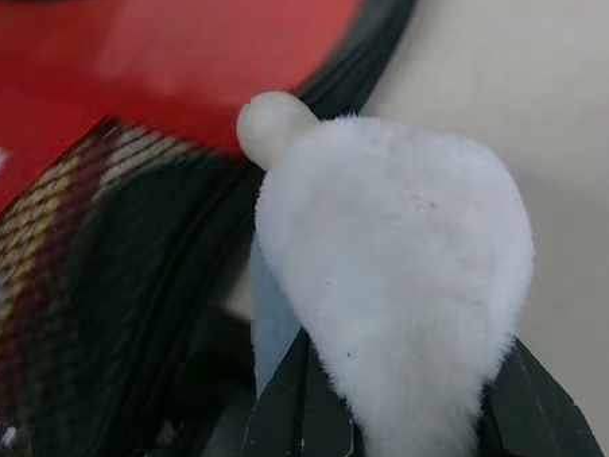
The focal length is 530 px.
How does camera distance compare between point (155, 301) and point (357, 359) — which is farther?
point (155, 301)

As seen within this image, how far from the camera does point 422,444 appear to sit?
6.1 cm

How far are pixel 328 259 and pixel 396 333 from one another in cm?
1.5

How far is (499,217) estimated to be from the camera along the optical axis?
76 millimetres

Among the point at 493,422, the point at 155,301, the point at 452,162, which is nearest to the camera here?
the point at 493,422

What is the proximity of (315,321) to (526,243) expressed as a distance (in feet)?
0.111

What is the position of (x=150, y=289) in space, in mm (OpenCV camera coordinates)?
(-42, 17, 145)

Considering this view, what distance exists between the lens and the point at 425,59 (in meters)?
0.174

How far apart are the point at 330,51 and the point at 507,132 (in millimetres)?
60

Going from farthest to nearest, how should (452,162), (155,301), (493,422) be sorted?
(155,301) > (452,162) > (493,422)

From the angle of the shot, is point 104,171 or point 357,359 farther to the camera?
point 104,171

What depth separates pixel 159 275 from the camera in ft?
0.479

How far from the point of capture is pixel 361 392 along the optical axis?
6.3 cm

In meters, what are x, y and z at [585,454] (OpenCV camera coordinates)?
(0.032, 0.026, 0.057)

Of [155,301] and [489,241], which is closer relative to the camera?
[489,241]

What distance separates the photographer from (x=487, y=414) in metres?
0.061

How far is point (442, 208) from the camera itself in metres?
0.074

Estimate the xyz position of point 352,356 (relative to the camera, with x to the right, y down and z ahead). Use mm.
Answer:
(6, 16, 66)

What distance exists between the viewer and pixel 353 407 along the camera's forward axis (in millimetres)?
63

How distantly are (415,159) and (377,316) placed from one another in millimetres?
26

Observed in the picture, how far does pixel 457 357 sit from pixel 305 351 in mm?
21

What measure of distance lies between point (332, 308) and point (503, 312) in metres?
0.023

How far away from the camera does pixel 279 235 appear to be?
0.082 metres
